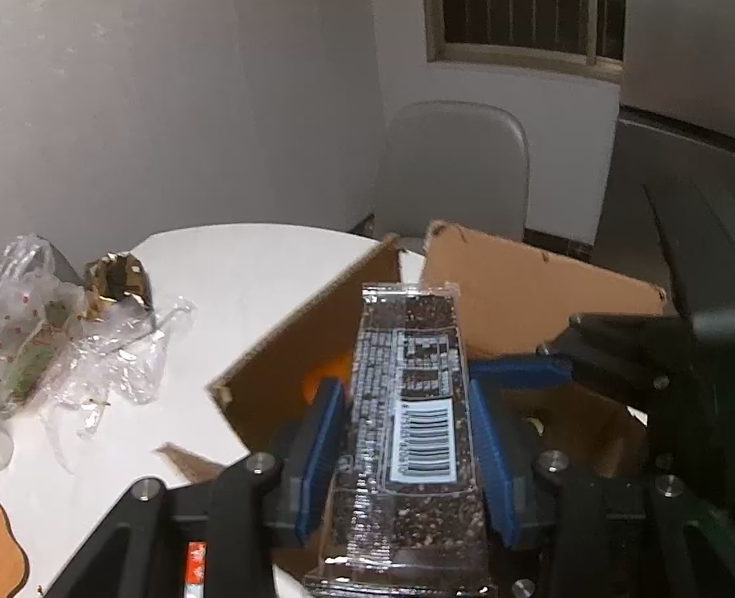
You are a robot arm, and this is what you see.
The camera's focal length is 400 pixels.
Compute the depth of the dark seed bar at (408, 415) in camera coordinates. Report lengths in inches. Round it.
I'd say 5 in.

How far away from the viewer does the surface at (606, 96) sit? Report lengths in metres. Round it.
Approximately 1.20 m.

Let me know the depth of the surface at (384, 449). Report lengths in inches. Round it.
I'd estimate 4 in.

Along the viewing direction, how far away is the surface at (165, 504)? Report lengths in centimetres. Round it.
It's roughly 7 cm from the lens.

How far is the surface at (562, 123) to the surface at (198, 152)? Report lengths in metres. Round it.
Around 1.37 m, point to point.

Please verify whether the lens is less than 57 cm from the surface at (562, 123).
no

